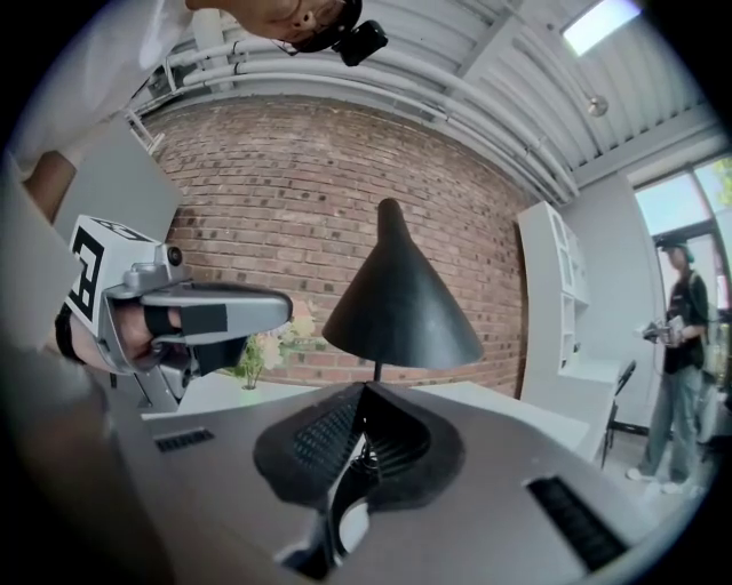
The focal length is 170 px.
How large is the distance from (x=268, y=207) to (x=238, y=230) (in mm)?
165

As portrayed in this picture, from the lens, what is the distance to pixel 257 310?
0.380 ft

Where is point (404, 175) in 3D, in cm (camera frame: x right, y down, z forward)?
(21.6, -67.7, 88.5)

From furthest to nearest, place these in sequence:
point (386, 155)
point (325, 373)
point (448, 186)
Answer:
1. point (448, 186)
2. point (386, 155)
3. point (325, 373)

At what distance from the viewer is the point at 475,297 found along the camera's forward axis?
0.92 meters

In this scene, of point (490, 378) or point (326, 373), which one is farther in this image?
point (490, 378)

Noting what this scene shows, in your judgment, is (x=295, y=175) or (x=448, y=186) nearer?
(x=295, y=175)

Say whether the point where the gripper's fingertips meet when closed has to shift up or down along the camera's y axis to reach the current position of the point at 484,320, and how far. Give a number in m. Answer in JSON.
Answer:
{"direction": "down", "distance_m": 0.125}

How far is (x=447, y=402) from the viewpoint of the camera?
0.248 ft

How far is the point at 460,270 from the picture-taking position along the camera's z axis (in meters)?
0.91

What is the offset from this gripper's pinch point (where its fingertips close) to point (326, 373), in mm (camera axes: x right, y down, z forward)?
(-157, 277, 541)

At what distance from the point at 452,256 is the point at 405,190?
1.492 ft

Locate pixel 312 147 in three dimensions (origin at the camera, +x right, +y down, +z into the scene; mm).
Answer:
(-296, -781, 757)

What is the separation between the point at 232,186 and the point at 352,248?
0.67 meters

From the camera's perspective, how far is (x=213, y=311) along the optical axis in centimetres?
9.6

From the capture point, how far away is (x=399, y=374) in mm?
738

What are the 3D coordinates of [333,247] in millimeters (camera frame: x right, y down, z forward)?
(-146, -190, 726)

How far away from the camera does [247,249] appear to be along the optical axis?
2.059 ft

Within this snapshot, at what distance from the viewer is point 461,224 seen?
957mm

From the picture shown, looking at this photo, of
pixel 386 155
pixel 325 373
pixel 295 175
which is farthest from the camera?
pixel 386 155

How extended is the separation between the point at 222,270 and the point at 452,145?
1791 mm

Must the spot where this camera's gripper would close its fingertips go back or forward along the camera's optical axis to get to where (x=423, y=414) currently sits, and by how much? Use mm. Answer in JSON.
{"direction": "back", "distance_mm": 42}

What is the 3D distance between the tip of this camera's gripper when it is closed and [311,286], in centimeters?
62.3

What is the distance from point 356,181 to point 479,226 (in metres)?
0.85

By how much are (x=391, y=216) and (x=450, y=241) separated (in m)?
0.81

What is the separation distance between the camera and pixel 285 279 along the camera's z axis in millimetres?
659
